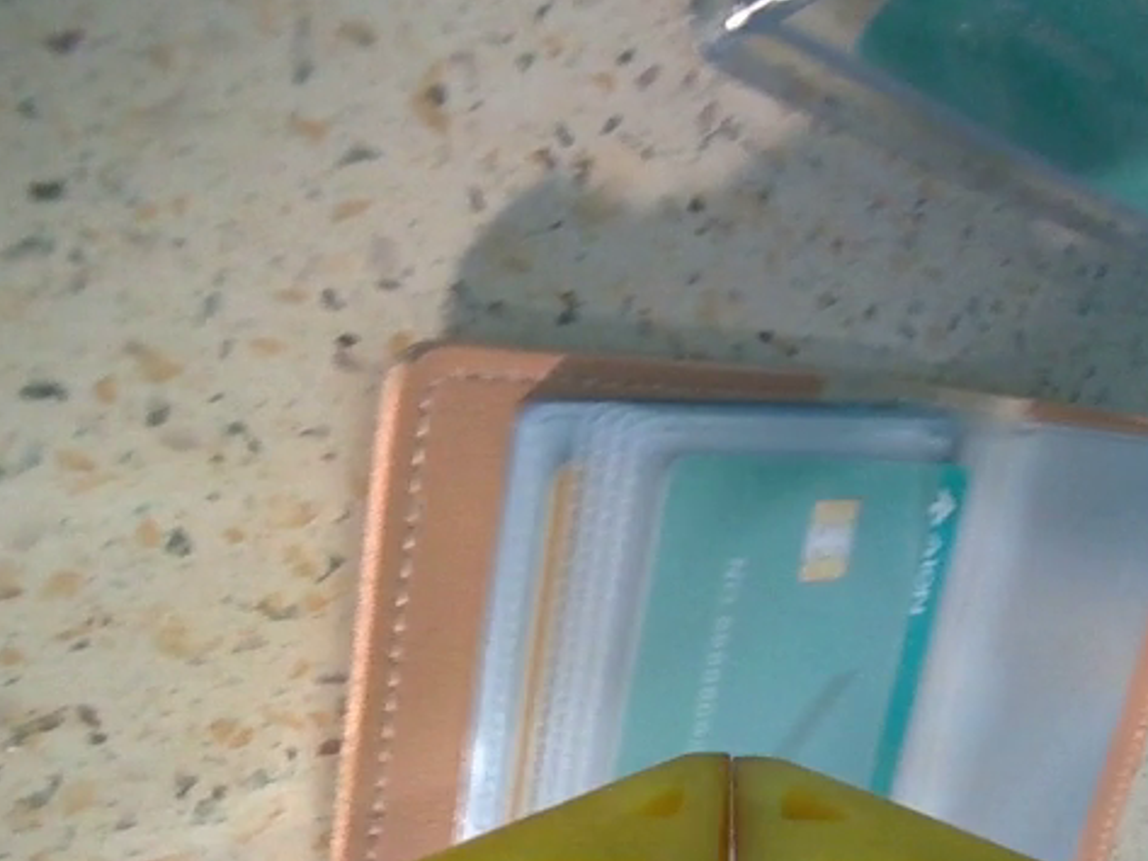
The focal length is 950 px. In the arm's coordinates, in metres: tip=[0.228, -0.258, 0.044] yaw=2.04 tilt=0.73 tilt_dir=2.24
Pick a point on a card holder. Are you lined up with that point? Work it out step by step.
Card holder: pixel (401, 609)
Where the gripper would land if lowered vertically: (622, 720)
Offset right in the picture ≈ -0.020 m
Offset up in the picture ≈ 0.017 m
Picture right, in the arm's axes = (cos(yaw), sin(yaw)) = (cos(2.04), sin(2.04)) = (-0.452, 0.892)
Picture up, in the arm's axes = (-sin(yaw), cos(yaw)) = (-0.892, -0.452)
Move = offset right × picture right + offset up × picture up = -0.020 × (-0.452, 0.892) + 0.017 × (-0.892, -0.452) = (-0.006, -0.026) m
Target = tip + move = (0.228, -0.258) + (-0.006, -0.026) = (0.222, -0.284) m
Distance to move = √((-0.006)² + (-0.026)²) = 0.027 m
Lined up (within 0.02 m)? 0.027 ≥ 0.02, so no
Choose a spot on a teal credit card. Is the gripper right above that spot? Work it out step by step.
Teal credit card: pixel (770, 619)
Where the gripper would land if lowered vertically: (622, 720)
Offset right in the picture ≈ 0.021 m
Offset up in the picture ≈ 0.005 m
Picture right, in the arm's axes = (cos(yaw), sin(yaw)) = (cos(2.04), sin(2.04)) = (-0.452, 0.892)
Picture up, in the arm's axes = (-sin(yaw), cos(yaw)) = (-0.892, -0.452)
Move = offset right × picture right + offset up × picture up = 0.021 × (-0.452, 0.892) + 0.005 × (-0.892, -0.452) = (-0.014, 0.016) m
Target = tip + move = (0.228, -0.258) + (-0.014, 0.016) = (0.214, -0.242) m
Distance to move = √((-0.014)² + 0.016²) = 0.021 m
Lined up (within 0.02 m)? 0.021 ≥ 0.02, so no
